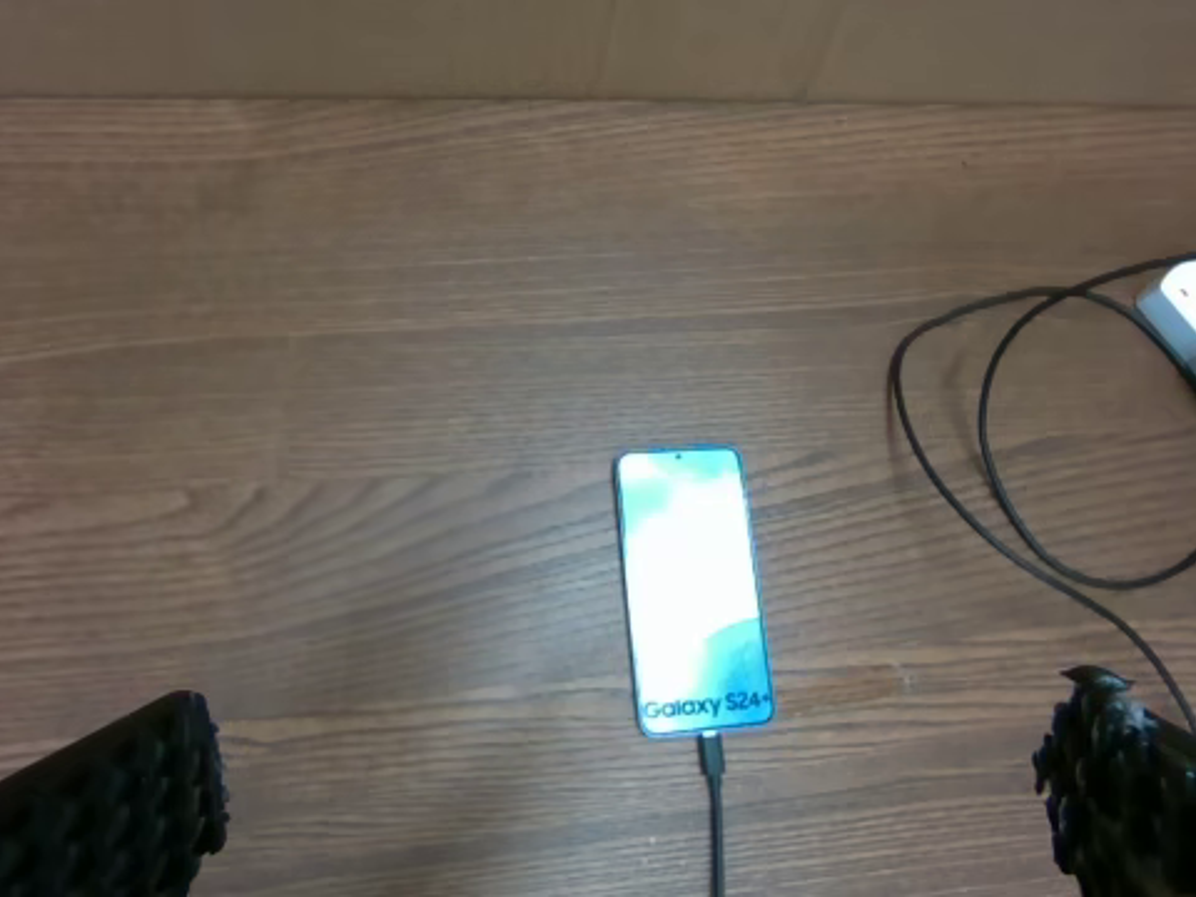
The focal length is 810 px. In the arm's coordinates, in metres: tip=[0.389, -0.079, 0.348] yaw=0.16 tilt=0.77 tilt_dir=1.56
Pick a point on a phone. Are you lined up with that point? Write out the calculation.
Phone: pixel (693, 609)
Where the gripper would land, going straight down: (496, 710)
Gap right in the image ~ 0.106 m
Gap up in the image ~ 0.056 m
Image right, in the arm's axes = (cos(yaw), sin(yaw)) = (cos(0.16), sin(0.16)) = (0.987, 0.159)
Image up, in the arm's axes = (-sin(yaw), cos(yaw)) = (-0.159, 0.987)
Move = gap right * image right + gap up * image up = 0.106 * (0.987, 0.159) + 0.056 * (-0.159, 0.987) = (0.096, 0.072) m
Target = tip + move = (0.389, -0.079) + (0.096, 0.072) = (0.485, -0.007) m
Length of the move = sqrt(0.096**2 + 0.072**2) = 0.120 m
Lined up (within 0.02 m)? 0.120 >= 0.02, so no
